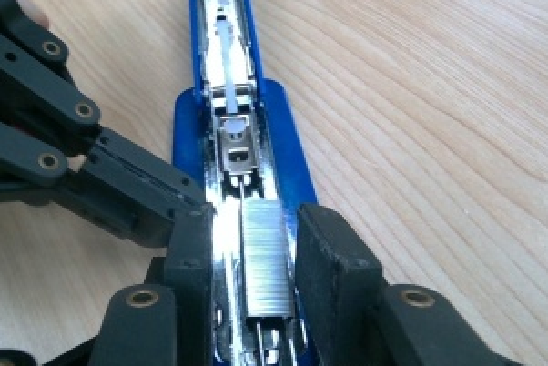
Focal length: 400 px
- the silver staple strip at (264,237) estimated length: 3.0 cm
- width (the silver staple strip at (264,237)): 1.0 cm
